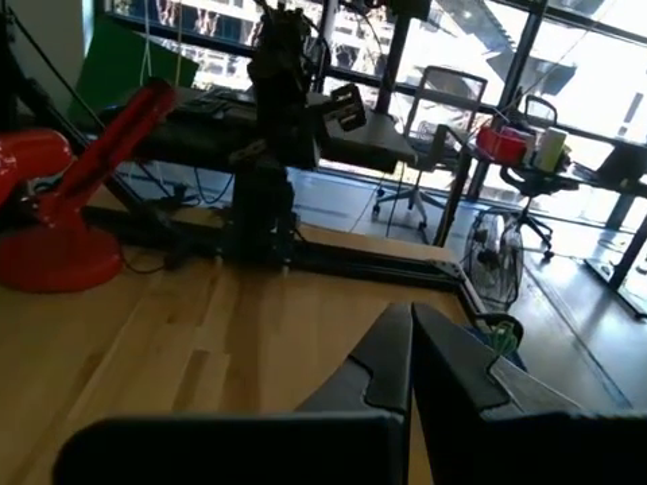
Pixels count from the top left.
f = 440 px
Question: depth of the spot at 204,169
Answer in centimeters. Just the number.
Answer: 105.9

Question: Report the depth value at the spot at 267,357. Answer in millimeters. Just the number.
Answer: 554

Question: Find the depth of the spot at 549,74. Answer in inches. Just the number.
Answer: 126.6

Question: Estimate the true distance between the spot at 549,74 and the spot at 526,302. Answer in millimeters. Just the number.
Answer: 1893

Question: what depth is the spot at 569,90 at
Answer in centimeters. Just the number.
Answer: 324.5

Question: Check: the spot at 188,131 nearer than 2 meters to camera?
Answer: Yep.

